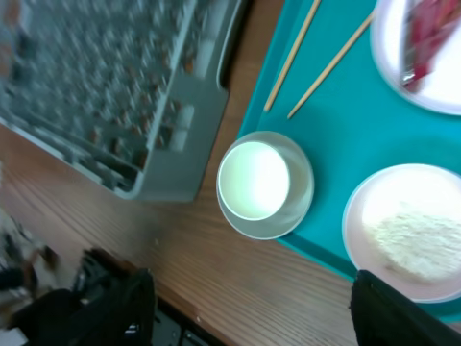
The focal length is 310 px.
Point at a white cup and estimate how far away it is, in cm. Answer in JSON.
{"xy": [253, 171], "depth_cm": 31.0}
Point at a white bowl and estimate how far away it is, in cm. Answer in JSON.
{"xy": [432, 292], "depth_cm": 27.1}
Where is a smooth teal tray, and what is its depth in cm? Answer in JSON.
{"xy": [362, 131], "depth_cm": 34.3}
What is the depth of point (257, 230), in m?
0.350
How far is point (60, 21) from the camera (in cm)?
60.2
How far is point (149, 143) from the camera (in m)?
0.361
